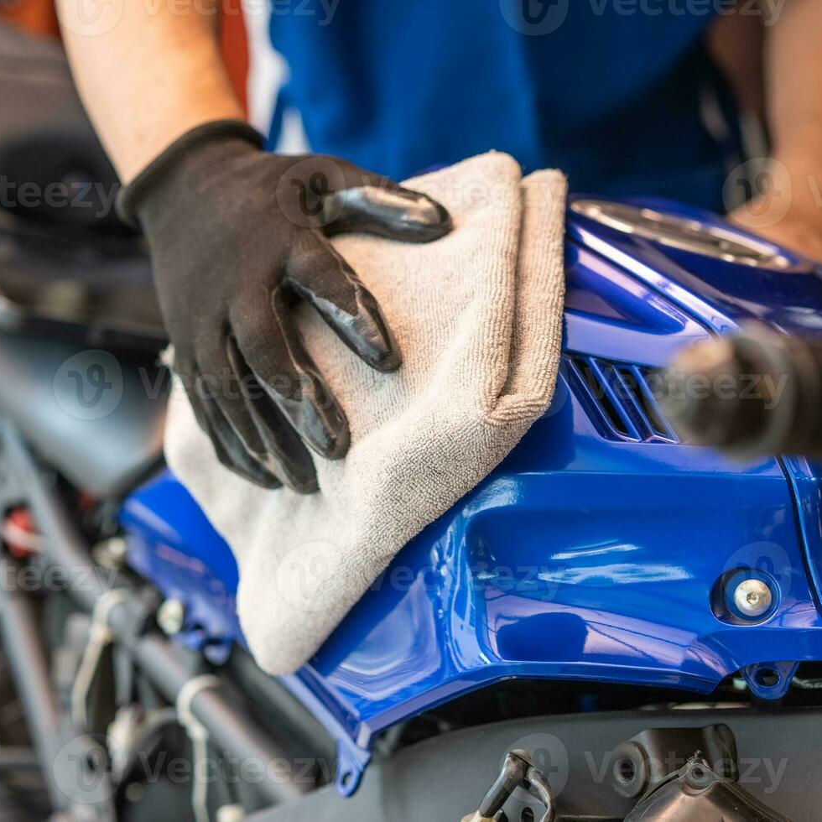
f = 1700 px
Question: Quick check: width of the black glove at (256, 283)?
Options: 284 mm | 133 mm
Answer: 133 mm

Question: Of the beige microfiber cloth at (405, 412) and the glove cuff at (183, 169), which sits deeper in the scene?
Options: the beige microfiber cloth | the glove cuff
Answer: the glove cuff

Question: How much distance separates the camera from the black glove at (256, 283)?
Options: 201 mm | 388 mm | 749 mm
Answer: 749 mm

